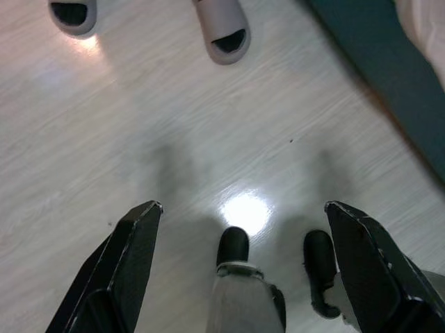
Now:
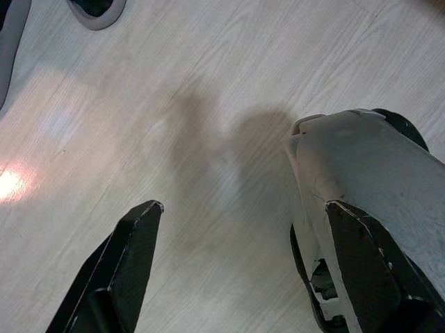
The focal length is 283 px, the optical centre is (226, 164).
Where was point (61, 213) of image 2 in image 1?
[70, 111]
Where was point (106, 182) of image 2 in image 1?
[109, 102]
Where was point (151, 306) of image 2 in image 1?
[104, 192]
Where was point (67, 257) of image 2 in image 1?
[60, 141]
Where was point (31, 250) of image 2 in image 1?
[38, 128]
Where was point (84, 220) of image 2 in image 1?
[83, 121]
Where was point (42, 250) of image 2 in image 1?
[45, 131]
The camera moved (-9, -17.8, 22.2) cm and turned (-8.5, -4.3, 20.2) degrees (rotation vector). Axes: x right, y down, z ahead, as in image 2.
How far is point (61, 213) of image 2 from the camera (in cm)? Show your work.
Same point in image 1: (70, 111)
Lens distortion: small
Corrected for the turn = (70, 111) rotated by (8.5, 4.3, -20.2) degrees = (77, 124)
Shift in y = 124 - 213 = -89 px
Pixels from centre = 124 - 164 = -40 px
Depth = (focal length × move down - pixels from centre × move ahead) / shift = (283 × (-17.8) - (-40) × 22.2) / (-89) = (-5037.4 - (-888)) / (-89) = -4149.4 / (-89) = 46.6 cm
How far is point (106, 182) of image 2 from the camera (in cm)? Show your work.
Same point in image 1: (109, 102)
Lens distortion: small
Corrected for the turn = (109, 102) rotated by (8.5, 4.3, -20.2) degrees = (108, 101)
Shift in y = 101 - 182 = -81 px
Pixels from centre = 101 - 164 = -63 px
Depth = (focal length × move down - pixels from centre × move ahead) / shift = (283 × (-17.8) - (-63) × 22.2) / (-81) = (-5037.4 - (-1398.6)) / (-81) = -3638.8 / (-81) = 44.9 cm
